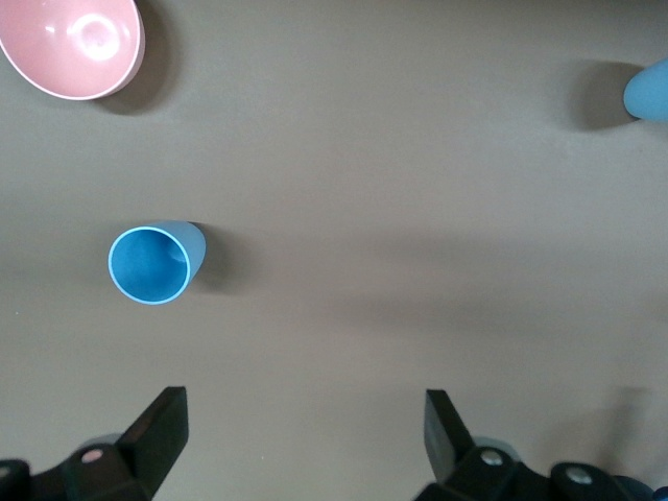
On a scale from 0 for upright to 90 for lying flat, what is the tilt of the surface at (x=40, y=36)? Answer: 43 degrees.
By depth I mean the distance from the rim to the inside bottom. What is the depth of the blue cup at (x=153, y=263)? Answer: 10.3 centimeters.
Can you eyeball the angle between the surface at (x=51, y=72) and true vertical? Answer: 36 degrees.
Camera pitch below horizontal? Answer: 76 degrees.
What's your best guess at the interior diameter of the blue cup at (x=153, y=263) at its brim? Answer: 7.2 centimeters.
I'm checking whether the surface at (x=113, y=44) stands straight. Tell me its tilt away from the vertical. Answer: 81 degrees.
